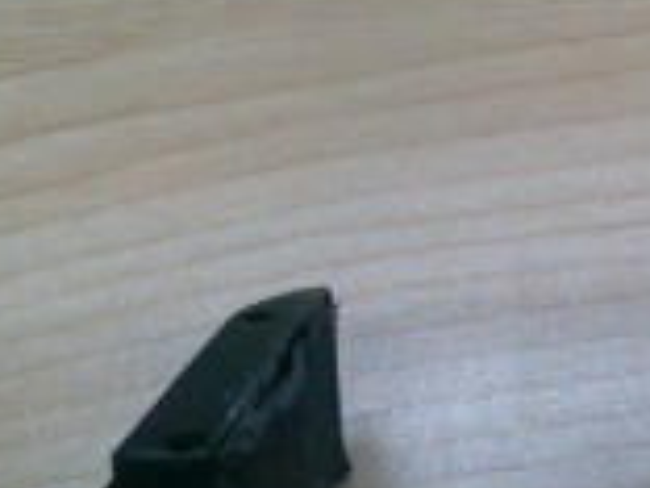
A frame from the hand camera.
camera-nearest of the surface at [622, 473] and the surface at [10, 319]: the surface at [622, 473]
camera-nearest of the surface at [572, 114] and the surface at [510, 389]: the surface at [510, 389]
depth reading for the surface at [168, 185]: 5.4 inches
depth of the surface at [456, 314]: 4.6 inches
measured distance the surface at [168, 185] to the surface at [510, 389]: 2.3 inches
distance the surface at [639, 56] to the surface at [572, 114]: 0.6 inches
the surface at [639, 56] z distance from camera: 5.4 inches
